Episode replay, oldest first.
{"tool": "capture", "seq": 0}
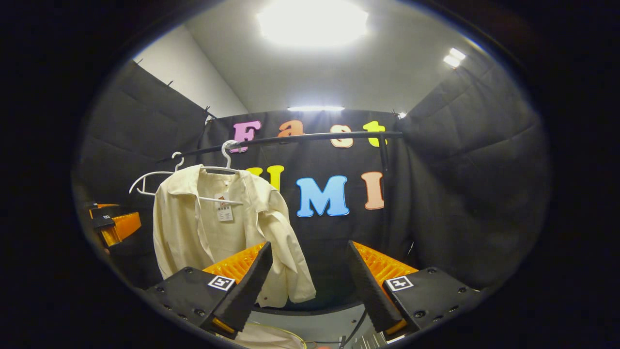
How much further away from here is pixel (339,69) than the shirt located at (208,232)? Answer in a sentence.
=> Along the optical axis, pixel (339,69) is offset behind the shirt located at (208,232) by 1.57 m.
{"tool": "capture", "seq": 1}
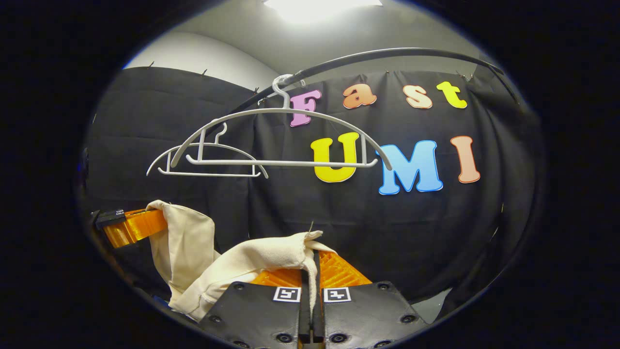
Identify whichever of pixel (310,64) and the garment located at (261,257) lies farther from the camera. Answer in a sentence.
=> In this photo, of pixel (310,64) and the garment located at (261,257), the more distant one is pixel (310,64).
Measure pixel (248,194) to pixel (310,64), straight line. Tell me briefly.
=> The estimated distance from pixel (310,64) to pixel (248,194) is 2.55 m.
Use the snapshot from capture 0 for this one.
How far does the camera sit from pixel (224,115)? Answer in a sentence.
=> From the look of it, pixel (224,115) is 2.33 m from the camera.
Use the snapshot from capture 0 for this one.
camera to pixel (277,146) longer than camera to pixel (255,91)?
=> No.
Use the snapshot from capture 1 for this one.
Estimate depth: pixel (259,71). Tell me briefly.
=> Measured from the camera, pixel (259,71) is 1.97 m away.
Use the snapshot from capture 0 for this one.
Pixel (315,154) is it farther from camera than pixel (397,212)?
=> Yes.
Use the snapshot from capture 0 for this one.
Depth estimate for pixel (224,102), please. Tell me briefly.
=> The distance between the lens and pixel (224,102) is 2.22 m.
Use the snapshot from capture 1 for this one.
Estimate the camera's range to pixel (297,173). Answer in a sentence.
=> Seen from the camera, pixel (297,173) lies at a depth of 0.95 m.
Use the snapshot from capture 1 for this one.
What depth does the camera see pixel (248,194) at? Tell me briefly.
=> Measured from the camera, pixel (248,194) is 1.05 m away.
